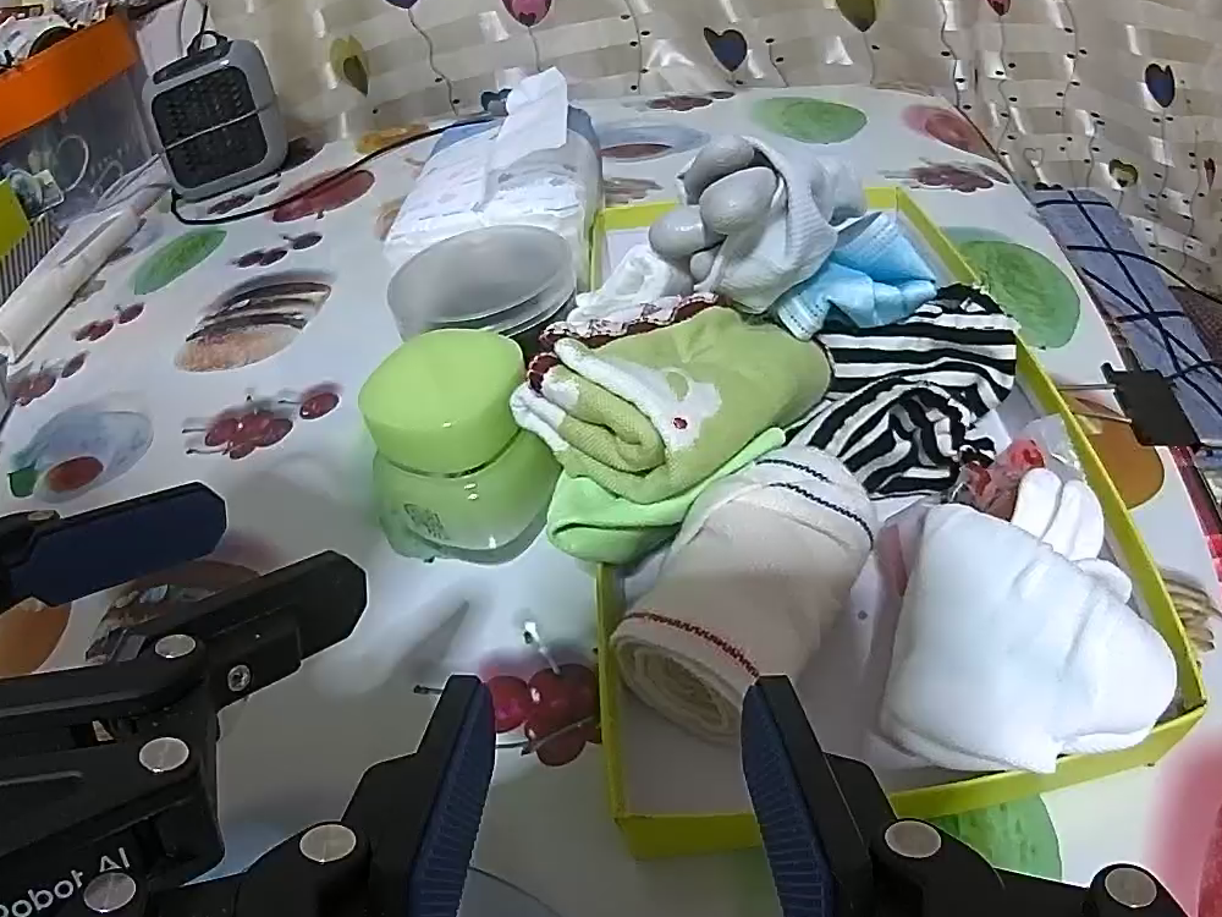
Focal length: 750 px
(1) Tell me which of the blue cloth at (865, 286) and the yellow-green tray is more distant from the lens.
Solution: the blue cloth
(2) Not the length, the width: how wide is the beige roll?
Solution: ~0.045 meters
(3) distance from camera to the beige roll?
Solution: ~0.168 meters
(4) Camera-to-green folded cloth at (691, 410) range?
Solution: ~0.181 meters
